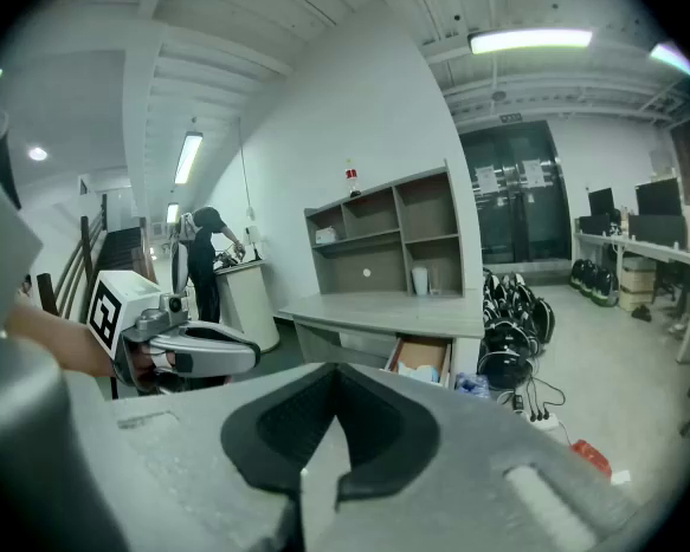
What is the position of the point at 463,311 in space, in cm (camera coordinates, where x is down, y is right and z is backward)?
(13.3, 44.2, -59.5)

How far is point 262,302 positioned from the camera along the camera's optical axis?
1.408m

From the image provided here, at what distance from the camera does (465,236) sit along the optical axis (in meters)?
0.763

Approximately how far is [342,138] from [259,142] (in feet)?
3.602

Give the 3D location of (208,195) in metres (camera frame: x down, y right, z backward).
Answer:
(-1.440, -2.415, -2.532)

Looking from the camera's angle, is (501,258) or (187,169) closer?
(187,169)

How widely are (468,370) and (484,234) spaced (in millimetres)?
2828

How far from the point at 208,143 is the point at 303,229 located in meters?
2.225

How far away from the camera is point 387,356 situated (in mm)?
1115

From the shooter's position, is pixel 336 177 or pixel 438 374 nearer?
pixel 438 374

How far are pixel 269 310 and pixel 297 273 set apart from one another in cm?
41.2

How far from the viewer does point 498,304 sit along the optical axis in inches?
46.11

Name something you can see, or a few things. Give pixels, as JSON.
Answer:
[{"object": "person", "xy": [206, 266]}]

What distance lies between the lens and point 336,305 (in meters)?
0.953

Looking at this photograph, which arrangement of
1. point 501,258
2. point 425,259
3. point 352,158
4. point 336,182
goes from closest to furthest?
1. point 425,259
2. point 352,158
3. point 336,182
4. point 501,258

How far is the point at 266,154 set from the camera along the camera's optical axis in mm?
1438

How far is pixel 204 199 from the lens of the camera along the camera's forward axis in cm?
272.3

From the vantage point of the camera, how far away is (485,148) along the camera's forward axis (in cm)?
232.8
